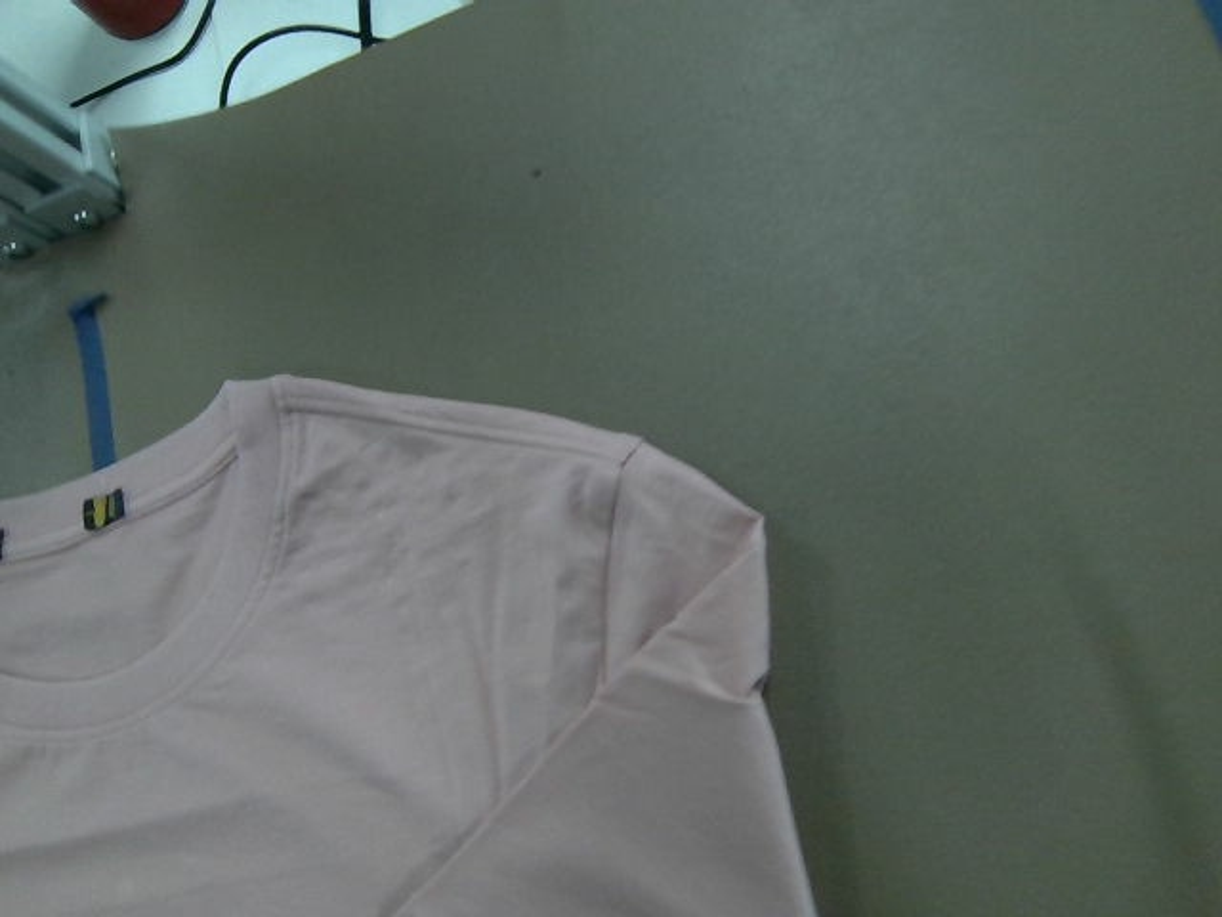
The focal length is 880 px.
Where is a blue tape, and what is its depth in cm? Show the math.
Position in the image: (83, 314)
Endpoints: (87, 299), (97, 467)
Size in pixels = sqrt((97 - 87)^2 + (467 - 299)^2) = 168 px
Physical size ≈ 6.8 cm
Depth = focal length * physical size / size in pixels = 880 * 6.8 / 168 = 35.6 cm
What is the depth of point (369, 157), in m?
0.33
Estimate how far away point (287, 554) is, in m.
0.30
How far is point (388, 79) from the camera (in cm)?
33.5
